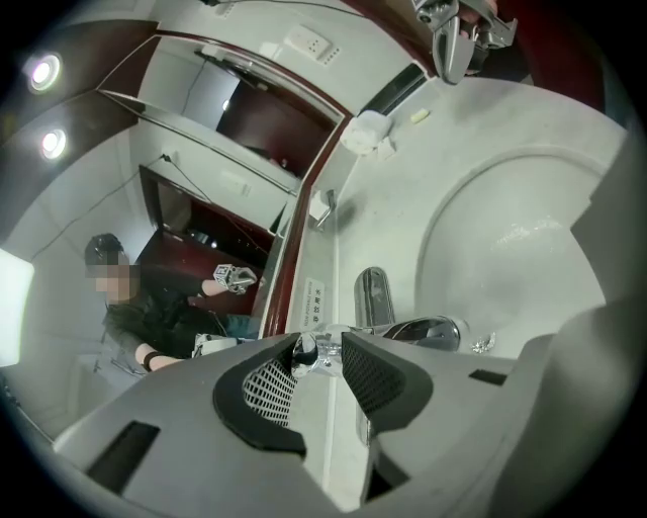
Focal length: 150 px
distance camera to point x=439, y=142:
0.23 meters.
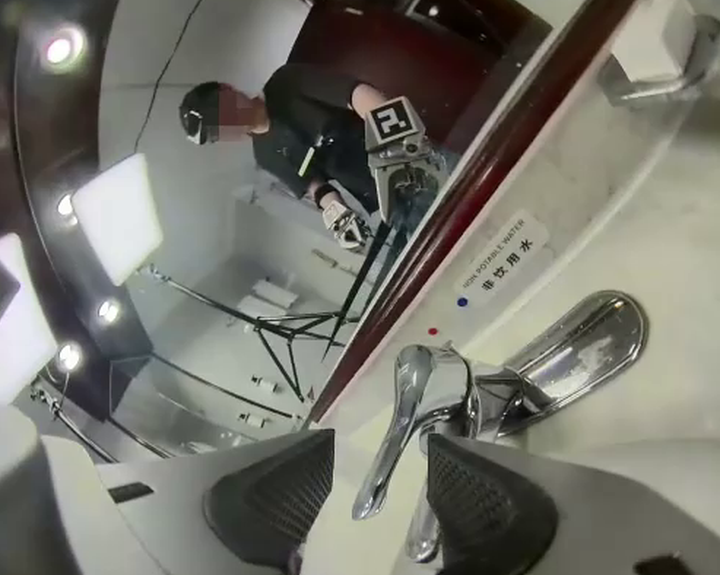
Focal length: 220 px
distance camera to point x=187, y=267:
1.60 meters.
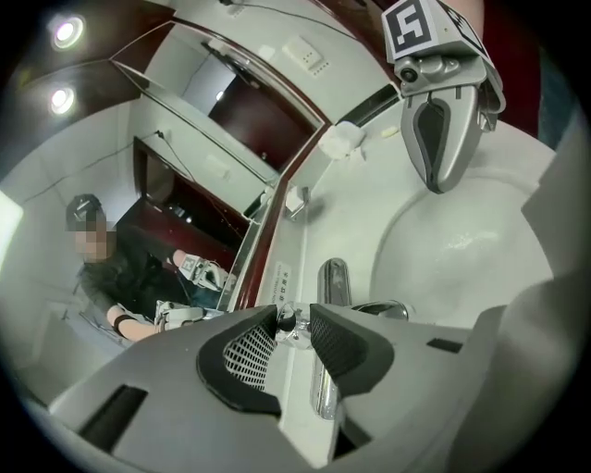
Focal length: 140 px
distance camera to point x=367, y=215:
0.28 meters.
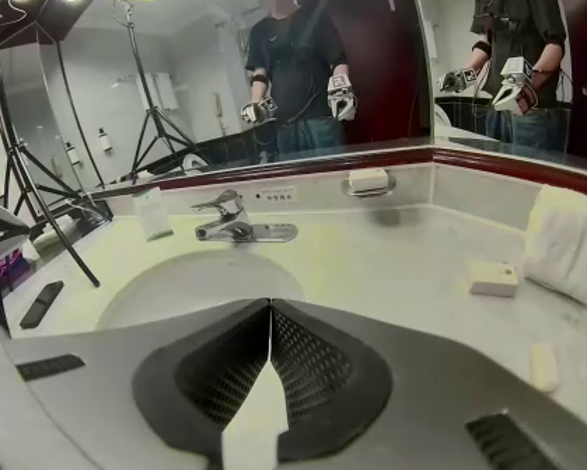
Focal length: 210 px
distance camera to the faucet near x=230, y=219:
0.44 meters.
